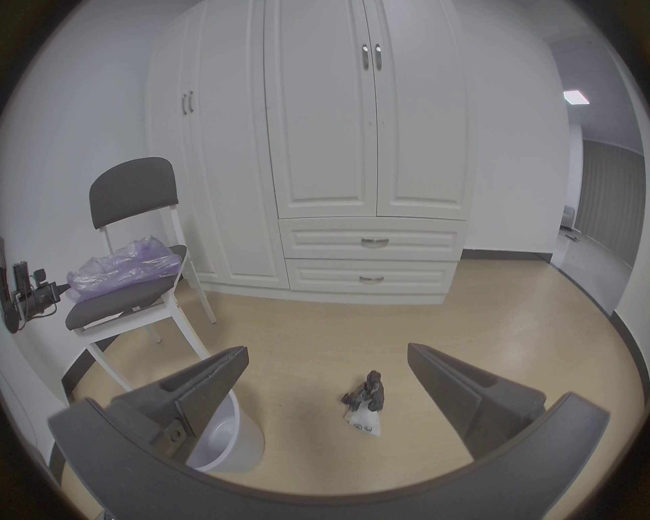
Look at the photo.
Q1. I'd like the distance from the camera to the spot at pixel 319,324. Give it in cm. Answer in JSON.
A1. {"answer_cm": 77.1}

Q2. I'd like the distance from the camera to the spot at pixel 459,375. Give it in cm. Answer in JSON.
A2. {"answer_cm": 5.3}

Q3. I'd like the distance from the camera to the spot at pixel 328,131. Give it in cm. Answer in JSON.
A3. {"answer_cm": 53.6}

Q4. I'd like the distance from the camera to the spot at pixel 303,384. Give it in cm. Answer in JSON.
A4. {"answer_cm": 51.8}

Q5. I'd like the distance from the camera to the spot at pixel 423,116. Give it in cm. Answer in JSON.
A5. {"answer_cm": 45.5}

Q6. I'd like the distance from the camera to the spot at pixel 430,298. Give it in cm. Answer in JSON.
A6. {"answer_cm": 79.0}

